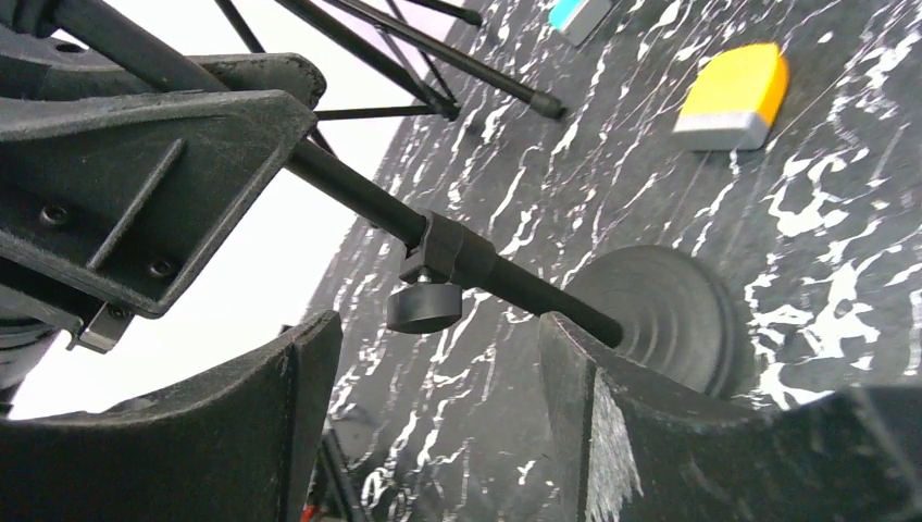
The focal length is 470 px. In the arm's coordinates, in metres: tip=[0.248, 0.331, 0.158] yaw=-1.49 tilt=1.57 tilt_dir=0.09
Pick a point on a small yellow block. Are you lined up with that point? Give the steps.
Small yellow block: at (727, 113)
Where the gripper would land if it went straight down: (677, 425)
Gap right in the picture ≈ 0.087 m
Gap up in the picture ≈ 0.129 m
Picture right, in the arm's axes = (cos(yaw), sin(yaw)) = (cos(-1.49), sin(-1.49)) = (0.081, -0.997)
Picture up, in the arm's axes = (-sin(yaw), cos(yaw)) = (0.997, 0.081)
Move = gap right * picture right + gap up * picture up = 0.087 * (0.081, -0.997) + 0.129 * (0.997, 0.081) = (0.136, -0.076) m
New position = tip + move = (0.248, 0.331) + (0.136, -0.076) = (0.384, 0.255) m
Distance to move = sqrt(0.136^2 + (-0.076)^2) = 0.156 m
Lined up (within 0.02 m)? 0.156 >= 0.02, so no
